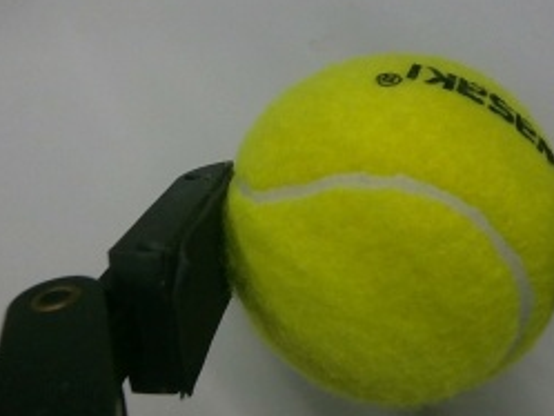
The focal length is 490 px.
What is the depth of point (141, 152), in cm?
15.2
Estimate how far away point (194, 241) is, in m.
0.073
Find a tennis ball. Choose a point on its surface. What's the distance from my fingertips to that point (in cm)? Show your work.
Where the fingertips would meet: at (389, 194), depth ≈ 11.2 cm
Tennis ball: at (399, 228), depth ≈ 6.9 cm
Forward = object depth − fingertip depth = 6.9 − 11.2 = -4.3 cm
Right of the fingertips ≈ -0.2 cm
Down from the fingertips ≈ 0.2 cm
Distance = √(forward² + right² + down²) = √((-4.3)² + (-0.2)² + 0.2²) = 4.3 cm
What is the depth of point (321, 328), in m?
0.074
